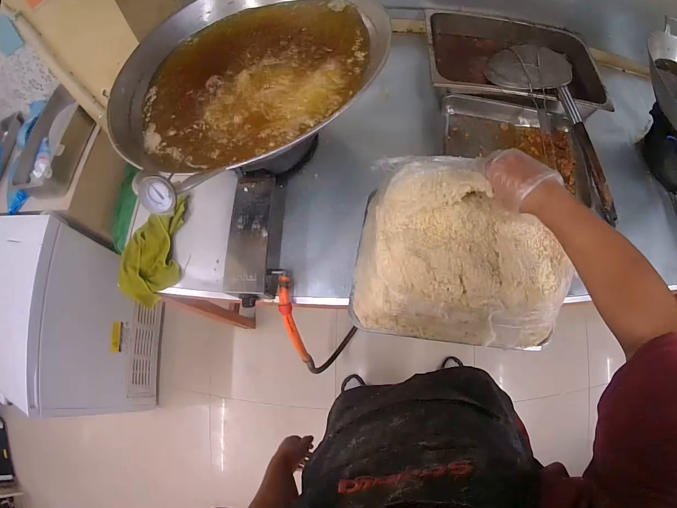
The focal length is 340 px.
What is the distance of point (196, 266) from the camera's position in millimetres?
697

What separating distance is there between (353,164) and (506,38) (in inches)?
22.80

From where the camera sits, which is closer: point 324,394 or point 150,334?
point 150,334

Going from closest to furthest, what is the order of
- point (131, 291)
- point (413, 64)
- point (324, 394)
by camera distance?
point (131, 291)
point (413, 64)
point (324, 394)

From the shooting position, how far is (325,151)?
2.459 ft

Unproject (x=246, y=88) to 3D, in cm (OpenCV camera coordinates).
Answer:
(-16.9, -28.2, 53.2)

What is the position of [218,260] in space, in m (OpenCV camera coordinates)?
(-0.255, 0.015, 0.693)

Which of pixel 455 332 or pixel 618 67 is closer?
pixel 455 332

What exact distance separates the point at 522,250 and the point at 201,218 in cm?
66.0

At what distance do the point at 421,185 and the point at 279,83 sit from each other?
0.299 m

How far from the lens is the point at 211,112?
1.718 feet

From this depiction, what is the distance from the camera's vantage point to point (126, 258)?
28.06 inches

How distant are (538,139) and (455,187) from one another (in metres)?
0.407

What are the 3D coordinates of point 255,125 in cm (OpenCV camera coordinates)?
(-13.7, -20.0, 50.7)

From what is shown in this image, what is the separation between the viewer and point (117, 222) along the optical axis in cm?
113.1

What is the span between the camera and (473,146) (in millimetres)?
745

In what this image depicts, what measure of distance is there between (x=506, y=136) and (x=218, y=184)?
27.82 inches

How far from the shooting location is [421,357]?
1.529 metres

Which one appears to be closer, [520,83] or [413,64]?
[520,83]

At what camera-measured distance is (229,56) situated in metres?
0.568

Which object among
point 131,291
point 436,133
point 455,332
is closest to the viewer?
point 455,332

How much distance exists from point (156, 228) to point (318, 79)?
504 millimetres

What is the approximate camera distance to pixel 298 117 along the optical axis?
50.3 cm
